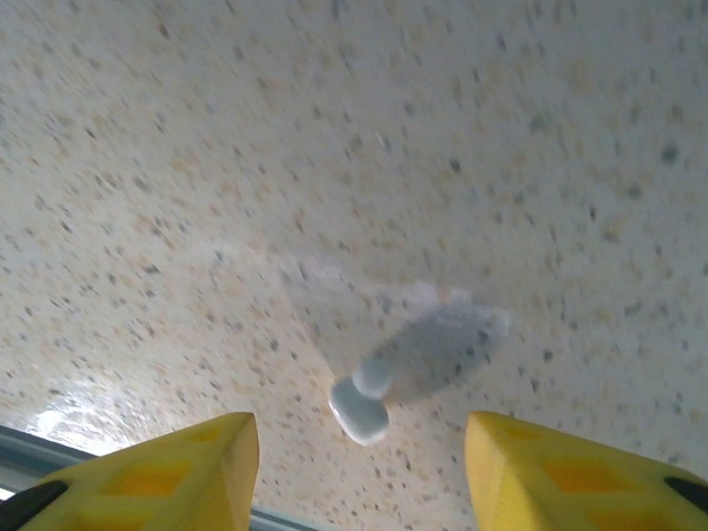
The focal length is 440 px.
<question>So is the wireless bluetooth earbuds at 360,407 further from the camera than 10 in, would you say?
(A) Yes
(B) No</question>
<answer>(B)</answer>
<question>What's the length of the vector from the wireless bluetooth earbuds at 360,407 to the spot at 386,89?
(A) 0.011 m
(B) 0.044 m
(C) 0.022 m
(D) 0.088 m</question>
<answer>(D)</answer>
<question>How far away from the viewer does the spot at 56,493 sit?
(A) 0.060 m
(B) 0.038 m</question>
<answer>(A)</answer>
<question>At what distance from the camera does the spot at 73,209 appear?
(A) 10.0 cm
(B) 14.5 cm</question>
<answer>(B)</answer>
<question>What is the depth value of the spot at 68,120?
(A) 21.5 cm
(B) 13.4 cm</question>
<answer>(B)</answer>
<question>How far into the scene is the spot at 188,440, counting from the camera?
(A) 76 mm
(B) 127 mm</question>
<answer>(A)</answer>
